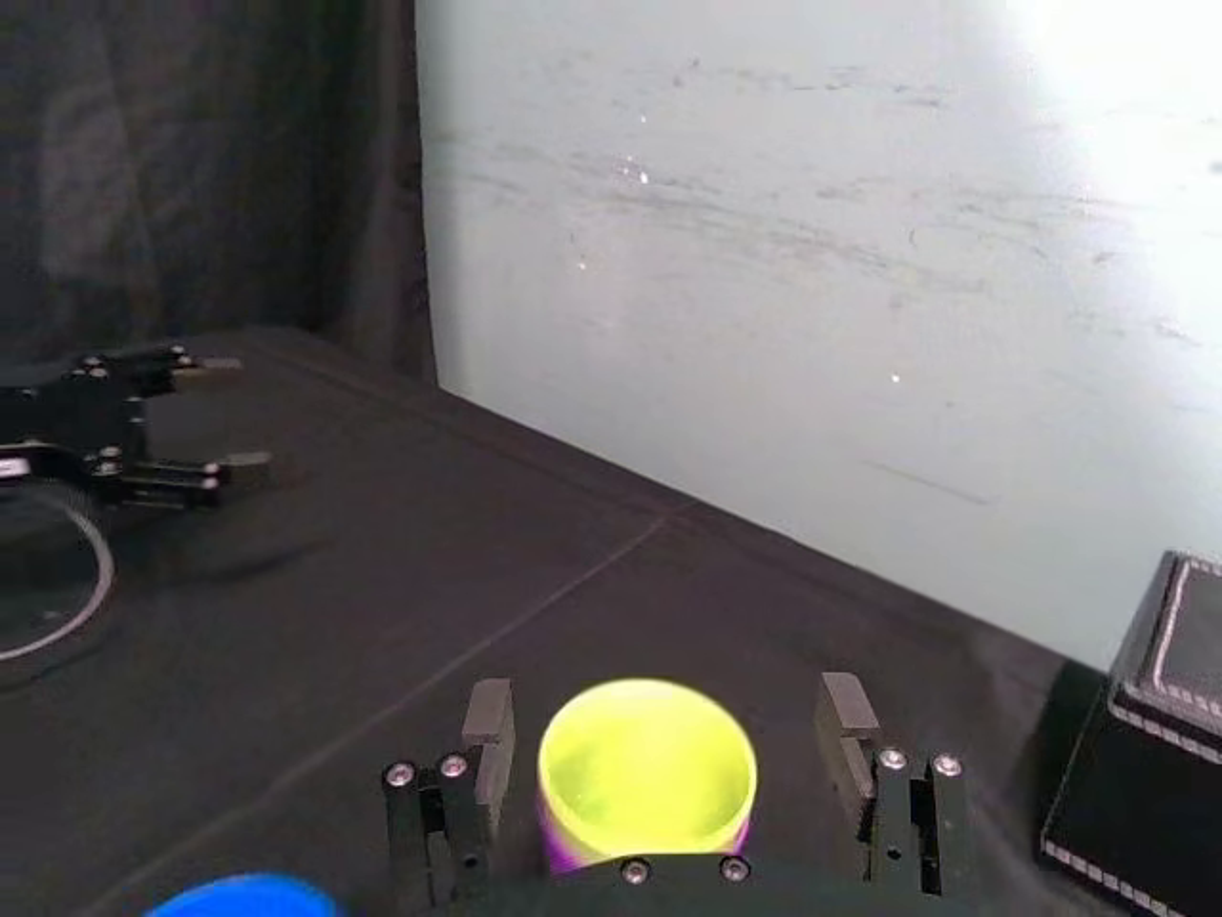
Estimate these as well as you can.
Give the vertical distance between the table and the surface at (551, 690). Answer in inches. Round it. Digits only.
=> 0
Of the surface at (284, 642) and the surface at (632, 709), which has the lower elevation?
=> surface at (284, 642)
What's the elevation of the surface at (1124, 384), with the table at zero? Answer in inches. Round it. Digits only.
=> 3
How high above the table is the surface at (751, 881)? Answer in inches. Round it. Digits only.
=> 7
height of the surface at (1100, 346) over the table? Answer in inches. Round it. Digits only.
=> 4
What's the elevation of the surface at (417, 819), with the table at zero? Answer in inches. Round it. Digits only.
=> 6
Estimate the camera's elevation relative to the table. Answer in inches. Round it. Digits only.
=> 11
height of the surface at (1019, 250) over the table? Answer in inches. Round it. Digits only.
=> 7
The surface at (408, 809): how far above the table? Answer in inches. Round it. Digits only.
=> 6
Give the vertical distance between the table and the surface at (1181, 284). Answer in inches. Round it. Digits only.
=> 7
